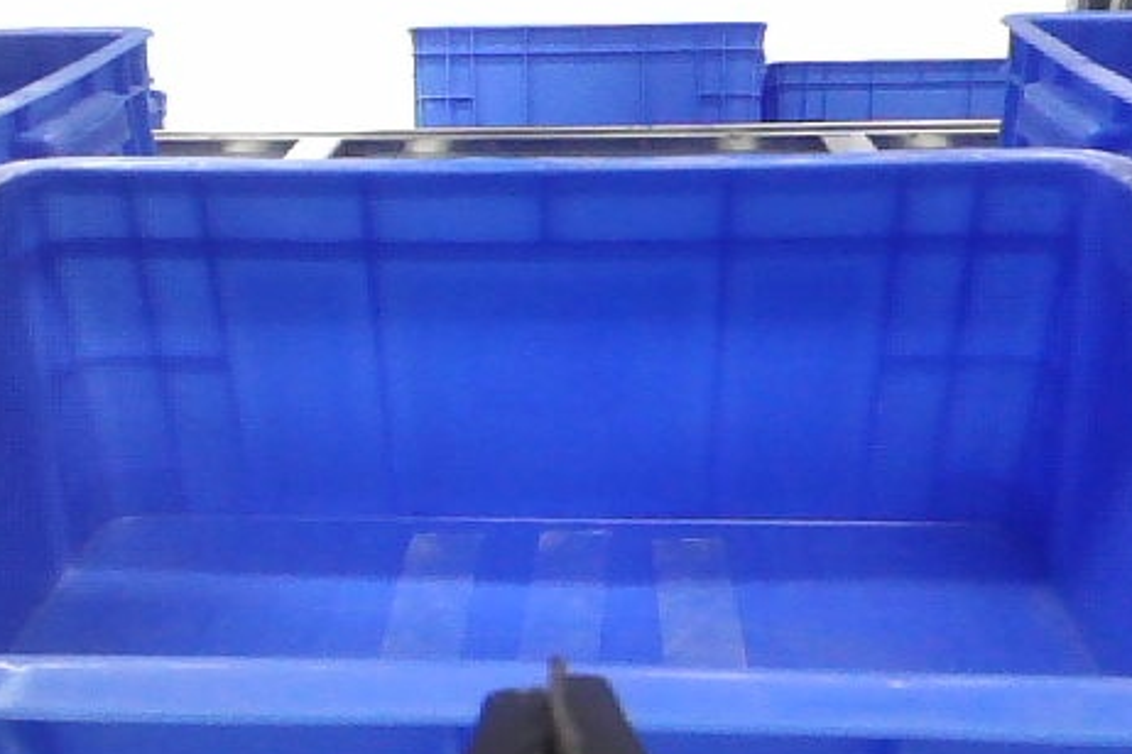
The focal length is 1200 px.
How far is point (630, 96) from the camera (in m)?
1.449
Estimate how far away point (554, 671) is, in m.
0.160
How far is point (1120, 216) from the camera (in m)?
0.422
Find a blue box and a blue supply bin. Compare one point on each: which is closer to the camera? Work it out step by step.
Blue box: pixel (804, 91), depth: about 173.2 cm
Blue supply bin: pixel (564, 74), depth: about 144.4 cm
Depths: 144.4 < 173.2
Answer: blue supply bin
